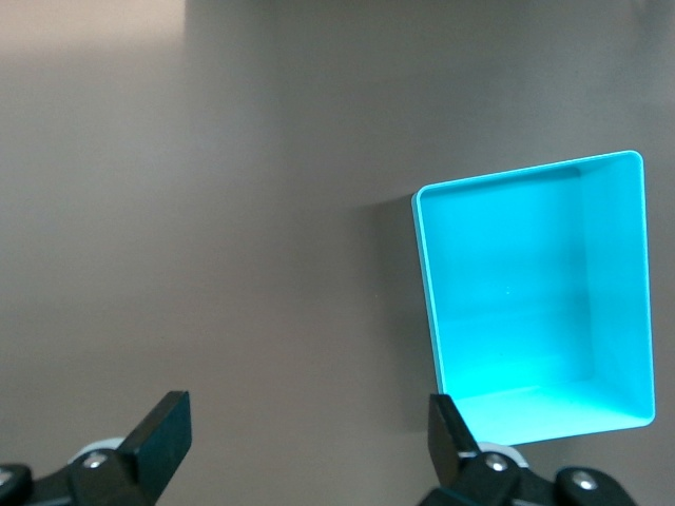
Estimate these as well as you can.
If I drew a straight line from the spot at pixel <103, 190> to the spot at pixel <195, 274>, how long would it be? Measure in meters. 0.165 meters
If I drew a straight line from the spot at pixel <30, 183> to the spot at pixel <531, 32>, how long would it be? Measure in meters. 0.681 meters
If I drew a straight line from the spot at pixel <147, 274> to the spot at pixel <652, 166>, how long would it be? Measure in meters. 0.691 meters
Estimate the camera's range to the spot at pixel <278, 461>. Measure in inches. 24.0 inches
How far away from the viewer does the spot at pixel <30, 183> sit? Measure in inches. 21.5 inches
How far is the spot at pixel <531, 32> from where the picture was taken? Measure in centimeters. 50.2 centimeters
